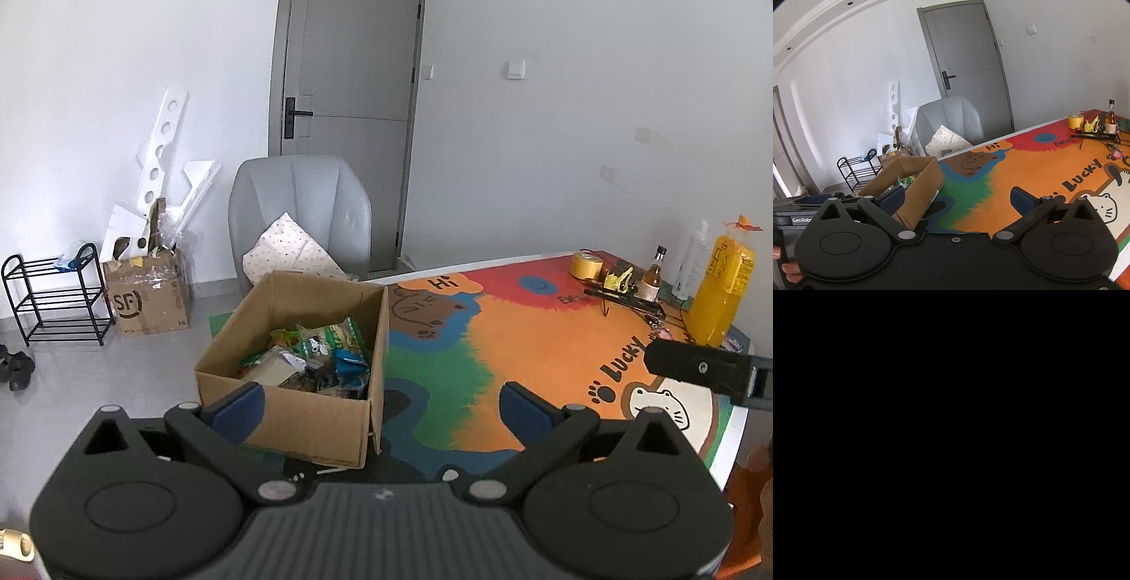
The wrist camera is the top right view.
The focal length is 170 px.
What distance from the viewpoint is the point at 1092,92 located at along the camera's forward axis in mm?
751

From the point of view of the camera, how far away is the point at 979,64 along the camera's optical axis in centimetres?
186.4

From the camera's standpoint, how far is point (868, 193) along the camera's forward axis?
407mm

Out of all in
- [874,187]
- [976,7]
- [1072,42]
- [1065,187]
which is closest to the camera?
[1065,187]

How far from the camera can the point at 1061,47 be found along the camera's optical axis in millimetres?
852

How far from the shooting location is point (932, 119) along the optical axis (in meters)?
1.21

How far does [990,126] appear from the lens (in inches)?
86.17

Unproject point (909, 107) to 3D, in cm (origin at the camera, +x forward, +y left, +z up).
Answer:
(191.6, 56.2, 48.6)

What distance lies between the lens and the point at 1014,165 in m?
0.50

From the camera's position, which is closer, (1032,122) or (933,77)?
(1032,122)

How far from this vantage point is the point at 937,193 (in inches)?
18.33

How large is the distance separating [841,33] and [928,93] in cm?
154.6

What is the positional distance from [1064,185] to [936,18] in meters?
2.13

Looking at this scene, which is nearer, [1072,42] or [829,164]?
[1072,42]

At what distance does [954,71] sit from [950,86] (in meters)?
0.19

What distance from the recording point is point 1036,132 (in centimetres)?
65.7

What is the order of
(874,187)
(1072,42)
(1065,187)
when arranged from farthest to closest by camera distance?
(1072,42) > (874,187) > (1065,187)

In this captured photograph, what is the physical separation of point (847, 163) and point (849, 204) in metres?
2.43

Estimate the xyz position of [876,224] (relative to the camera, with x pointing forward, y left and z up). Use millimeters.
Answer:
(63, 36, -34)

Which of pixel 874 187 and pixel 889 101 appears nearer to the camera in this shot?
pixel 874 187

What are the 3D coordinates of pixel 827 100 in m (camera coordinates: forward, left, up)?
(1.689, 1.736, 0.635)

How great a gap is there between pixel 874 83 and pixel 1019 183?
196.7 cm

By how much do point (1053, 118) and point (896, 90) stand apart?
1688 millimetres
